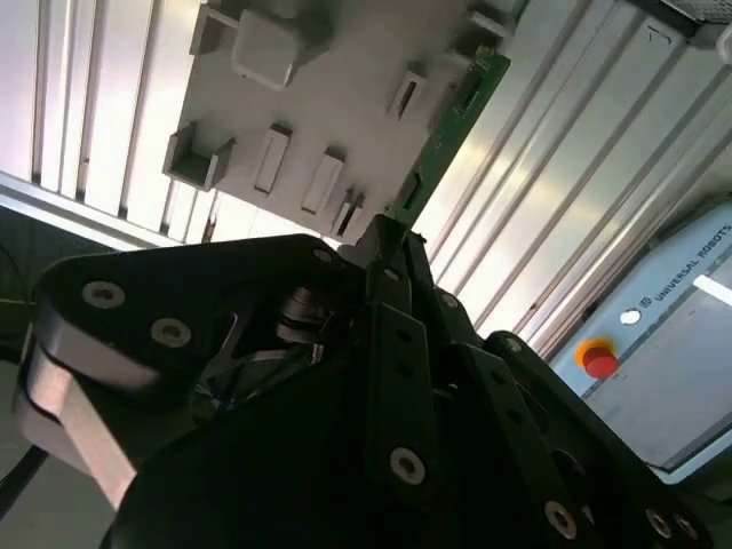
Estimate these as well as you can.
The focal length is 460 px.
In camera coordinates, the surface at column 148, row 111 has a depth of 369 millimetres.
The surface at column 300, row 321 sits 114 millimetres from the camera.
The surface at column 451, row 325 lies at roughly 118 millimetres from the camera.
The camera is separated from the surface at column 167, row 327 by 75 millimetres.
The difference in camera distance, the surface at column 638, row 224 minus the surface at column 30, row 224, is -851 millimetres.
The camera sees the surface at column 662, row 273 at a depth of 380 millimetres.
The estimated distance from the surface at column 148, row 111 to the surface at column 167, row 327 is 357 millimetres.
